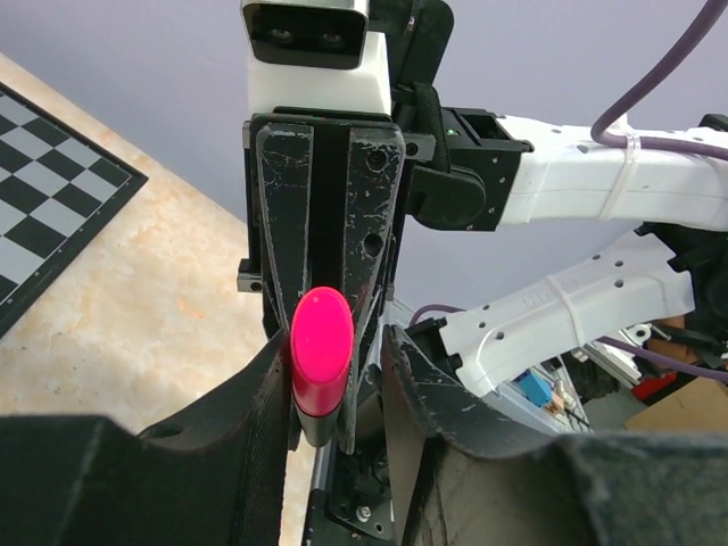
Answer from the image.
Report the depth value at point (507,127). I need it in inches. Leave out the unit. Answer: 12.4
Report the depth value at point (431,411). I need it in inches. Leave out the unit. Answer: 3.3
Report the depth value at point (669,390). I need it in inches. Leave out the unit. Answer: 142.6
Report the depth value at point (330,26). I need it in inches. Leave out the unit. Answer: 6.6
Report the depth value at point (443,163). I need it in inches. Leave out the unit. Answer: 10.8
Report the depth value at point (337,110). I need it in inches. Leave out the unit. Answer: 7.9
